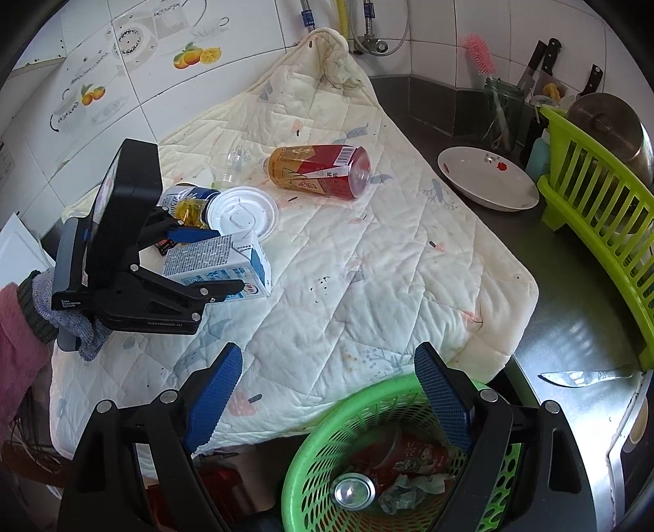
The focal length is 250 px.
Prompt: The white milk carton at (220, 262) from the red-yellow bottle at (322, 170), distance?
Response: around 17.3 centimeters

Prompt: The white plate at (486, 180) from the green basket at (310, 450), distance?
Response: around 46.7 centimeters

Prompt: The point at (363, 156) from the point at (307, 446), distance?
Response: around 34.2 centimeters

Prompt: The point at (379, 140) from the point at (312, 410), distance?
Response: around 41.2 centimeters

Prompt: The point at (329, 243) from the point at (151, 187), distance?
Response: around 21.8 centimeters

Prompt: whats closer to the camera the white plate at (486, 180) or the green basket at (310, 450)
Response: the green basket

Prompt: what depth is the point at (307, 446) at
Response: around 20.5 centimeters

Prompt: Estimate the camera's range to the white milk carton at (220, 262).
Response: around 21.8 centimeters

